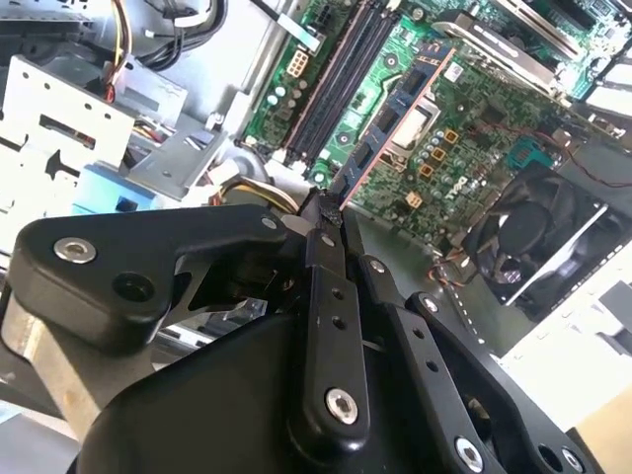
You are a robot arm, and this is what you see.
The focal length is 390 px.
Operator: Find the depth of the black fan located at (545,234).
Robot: Its depth is about 27.2 cm.
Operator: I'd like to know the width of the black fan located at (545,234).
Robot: Approximately 9.1 cm.
